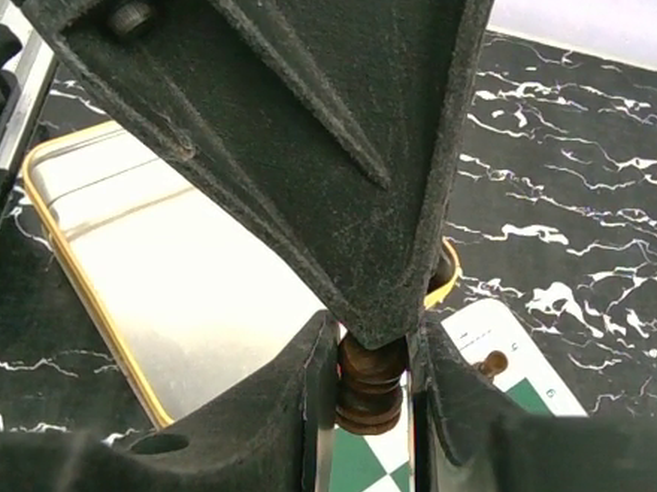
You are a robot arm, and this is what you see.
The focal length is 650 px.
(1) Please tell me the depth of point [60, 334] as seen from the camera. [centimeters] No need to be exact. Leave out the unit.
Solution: 37
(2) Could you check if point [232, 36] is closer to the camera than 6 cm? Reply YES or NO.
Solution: NO
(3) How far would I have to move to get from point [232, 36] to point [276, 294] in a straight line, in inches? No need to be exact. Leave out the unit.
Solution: 12
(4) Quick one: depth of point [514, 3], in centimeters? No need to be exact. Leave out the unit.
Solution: 58
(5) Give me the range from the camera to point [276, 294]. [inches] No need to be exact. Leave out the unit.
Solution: 16
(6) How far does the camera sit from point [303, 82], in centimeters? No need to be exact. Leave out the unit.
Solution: 10
